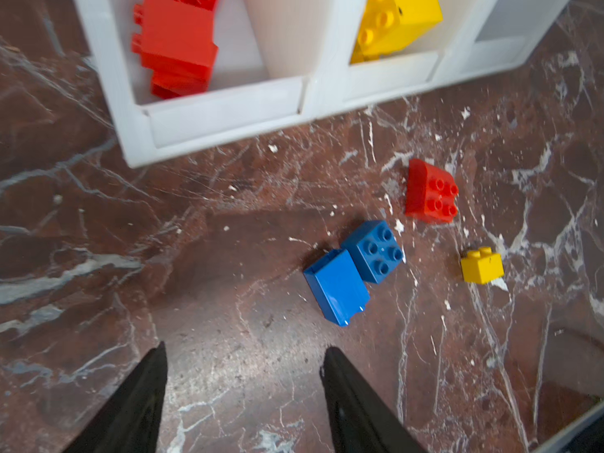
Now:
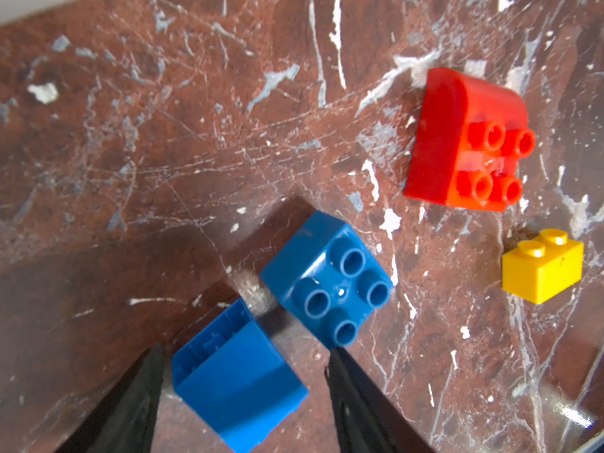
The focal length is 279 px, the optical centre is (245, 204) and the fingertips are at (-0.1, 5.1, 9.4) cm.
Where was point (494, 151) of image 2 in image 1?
[441, 191]
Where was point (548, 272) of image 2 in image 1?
[483, 264]
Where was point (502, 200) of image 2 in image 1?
[449, 214]
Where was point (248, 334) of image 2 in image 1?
[341, 257]
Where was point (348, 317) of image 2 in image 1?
[385, 261]
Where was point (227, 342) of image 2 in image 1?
[335, 257]
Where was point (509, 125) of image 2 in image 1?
[446, 181]
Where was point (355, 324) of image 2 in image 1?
[389, 266]
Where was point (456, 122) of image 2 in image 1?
[423, 178]
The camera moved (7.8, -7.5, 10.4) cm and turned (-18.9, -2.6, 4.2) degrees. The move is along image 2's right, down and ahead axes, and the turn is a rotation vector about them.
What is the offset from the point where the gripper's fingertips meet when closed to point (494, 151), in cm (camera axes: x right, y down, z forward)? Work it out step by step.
Same point in image 1: (441, 191)
Lens distortion: small
With the camera's turn undone = (441, 191) rotated by (18.9, 2.6, -4.2) degrees = (473, 74)
Shift in y = 74 − 151 = -77 px
Pixels from centre = 74 − 204 = -130 px
Depth = (focal length × move down − pixels from centre × move ahead) ÷ shift = (279 × (-7.5) − (-130) × 10.4) ÷ (-77) = (-2092.5 − (-1352)) ÷ (-77) = -740.5 ÷ (-77) = 9.6 cm
Right of the camera = (x − centre x) × depth ÷ focal length = (494 − 245) × 9.6 ÷ 279 = 8.6 cm
Down from the camera = (y − centre y) × depth ÷ focal length = (151 − 204) × 9.6 ÷ 279 = -1.8 cm
Offset = (right, down, depth) − fingertips = (8.6, -1.8, 9.6) − (-0.1, 5.1, 9.4) = (8.7, -6.9, 0.2) cm
Between the fingers? no
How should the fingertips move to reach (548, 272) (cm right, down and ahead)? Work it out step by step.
Same point in image 1: (483, 264)
Lens distortion: small
With the camera's turn undone = (483, 264) rotated by (18.9, 2.6, -4.2) degrees = (505, 153)
Shift in y = 153 − 272 = -119 px
Pixels from centre = 153 − 204 = -51 px
Depth = (focal length × move down − pixels from centre × move ahead) ÷ shift = (279 × (-7.5) − (-51) × 10.4) ÷ (-119) = (-2092.5 − (-530.4)) ÷ (-119) = -1562.1 ÷ (-119) = 13.1 cm
Right of the camera ≈ 14.3 cm
Down from the camera ≈ 3.0 cm
Offset = (right, down, depth) − fingertips = (14.3, 3.0, 13.1) − (-0.1, 5.1, 9.4) = (14.4, -2.1, 3.7) cm
Between the fingers? no
